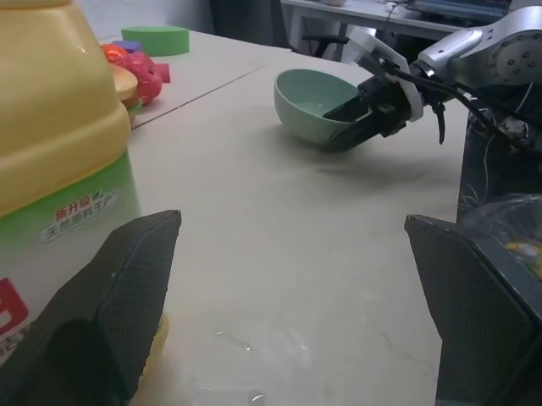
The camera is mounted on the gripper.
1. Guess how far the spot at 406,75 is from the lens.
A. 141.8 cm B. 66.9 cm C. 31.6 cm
C
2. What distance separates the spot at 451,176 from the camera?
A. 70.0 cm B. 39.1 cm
B
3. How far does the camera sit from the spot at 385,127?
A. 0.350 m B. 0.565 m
A
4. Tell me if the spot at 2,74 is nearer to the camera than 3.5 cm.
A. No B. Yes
A
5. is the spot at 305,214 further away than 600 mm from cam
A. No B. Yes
A
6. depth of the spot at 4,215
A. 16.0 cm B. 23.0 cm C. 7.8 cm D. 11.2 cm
C
